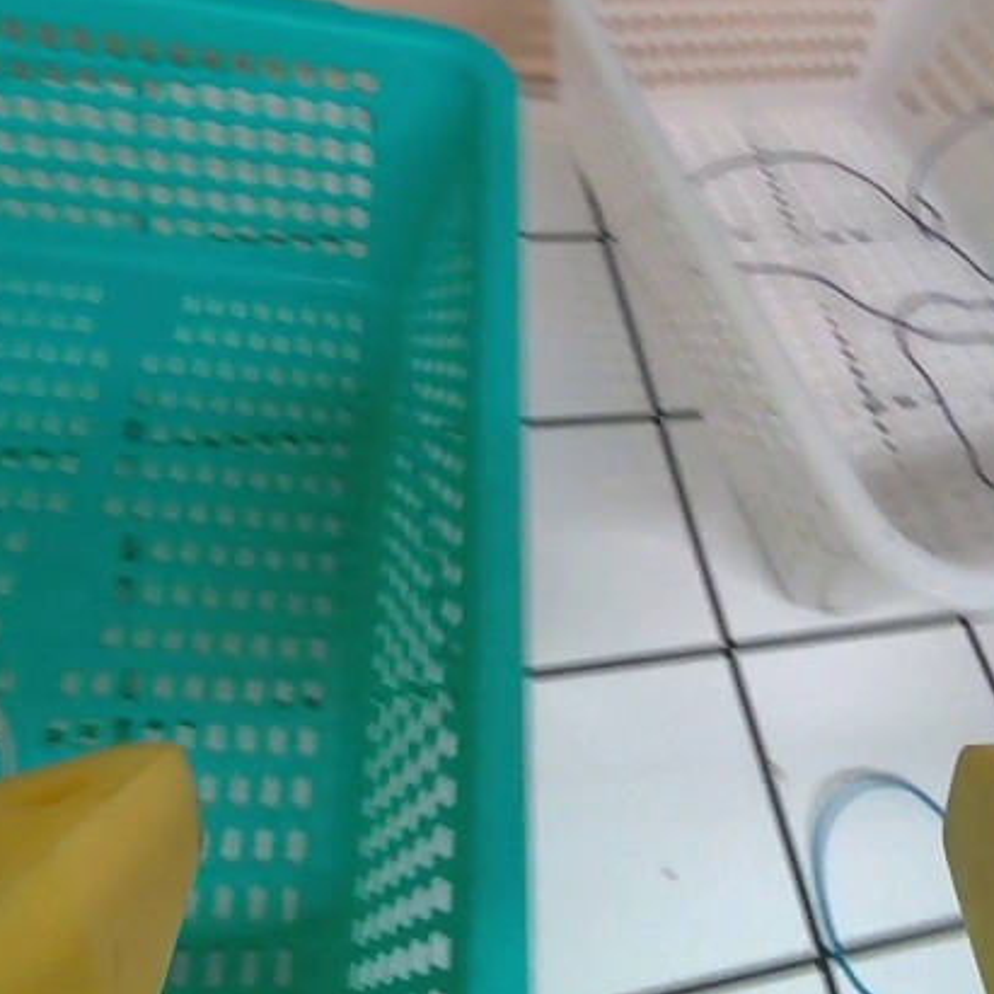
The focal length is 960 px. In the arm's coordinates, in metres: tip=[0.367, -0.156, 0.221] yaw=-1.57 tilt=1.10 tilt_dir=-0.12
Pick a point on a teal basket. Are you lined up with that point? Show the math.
Teal basket: at (158, 434)
Spot straight below the gripper: (430, 959)
Gap right in the picture ~ -0.101 m
Gap up in the picture ~ 0.172 m
Picture right, in the arm's axes = (cos(yaw), sin(yaw)) = (cos(-1.57), sin(-1.57)) = (0.001, -1.000)
Picture up, in the arm's axes = (-sin(yaw), cos(yaw)) = (1.000, 0.001)
Move = gap right * picture right + gap up * picture up = -0.101 * (0.001, -1.000) + 0.172 * (1.000, 0.001) = (0.172, 0.101) m
New position = tip + move = (0.367, -0.156) + (0.172, 0.101) = (0.539, -0.055) m
Distance to move = sqrt(0.172**2 + 0.101**2) = 0.199 m
Lined up (within 0.02 m)? 0.199 >= 0.02, so no
